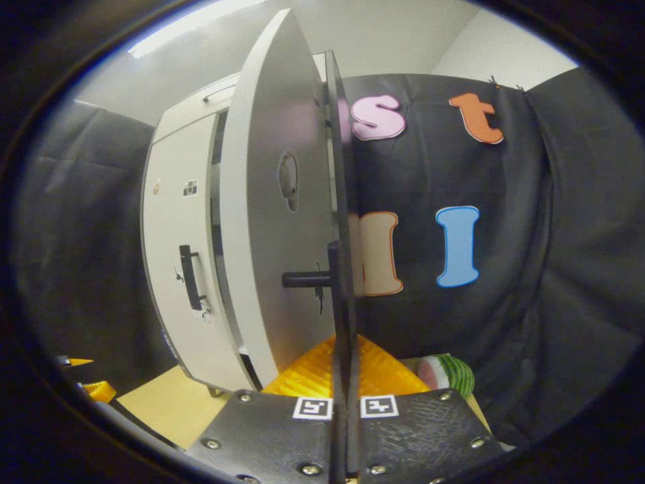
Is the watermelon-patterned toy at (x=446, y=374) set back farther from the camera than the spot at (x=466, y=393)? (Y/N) Y.
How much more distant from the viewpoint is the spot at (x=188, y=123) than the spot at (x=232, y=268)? 30.0 cm.
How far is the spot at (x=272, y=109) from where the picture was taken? 12.1 cm.
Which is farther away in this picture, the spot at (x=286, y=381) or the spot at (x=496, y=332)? The spot at (x=496, y=332).
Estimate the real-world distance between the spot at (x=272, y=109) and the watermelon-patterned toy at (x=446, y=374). 75.3 cm.
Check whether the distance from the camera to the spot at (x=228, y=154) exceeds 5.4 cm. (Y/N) Y.
